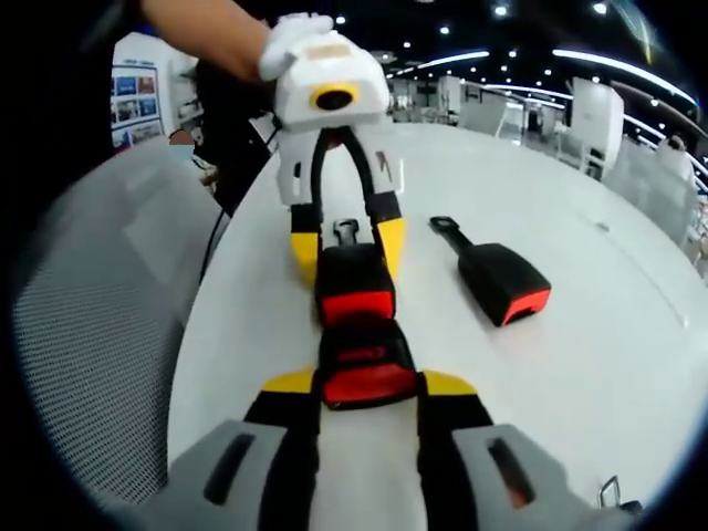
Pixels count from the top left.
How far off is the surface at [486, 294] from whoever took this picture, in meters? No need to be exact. Approximately 0.15 m.
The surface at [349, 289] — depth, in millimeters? Approximately 143 mm.
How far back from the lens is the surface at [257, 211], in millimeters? Approximately 334 mm.
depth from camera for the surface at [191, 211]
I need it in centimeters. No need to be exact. Approximately 26 cm.
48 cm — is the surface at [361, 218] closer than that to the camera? Yes.
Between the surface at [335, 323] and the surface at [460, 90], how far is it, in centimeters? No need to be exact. Approximately 663 cm.
